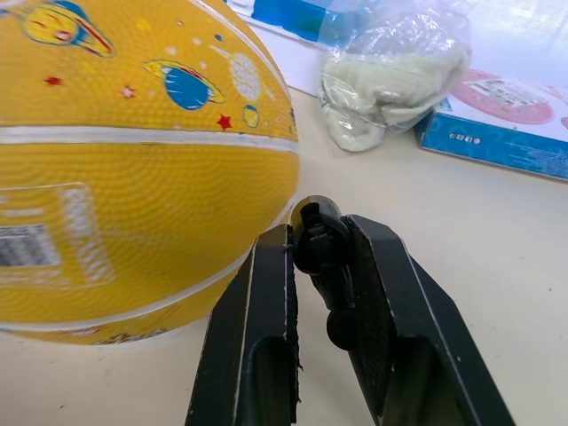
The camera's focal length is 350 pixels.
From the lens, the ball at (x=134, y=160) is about 9 centimetres away.
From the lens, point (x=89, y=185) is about 9 centimetres away.
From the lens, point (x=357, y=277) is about 9 centimetres away.
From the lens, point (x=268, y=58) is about 14 centimetres away.
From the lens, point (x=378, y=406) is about 7 centimetres away.
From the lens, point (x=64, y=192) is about 9 centimetres away.
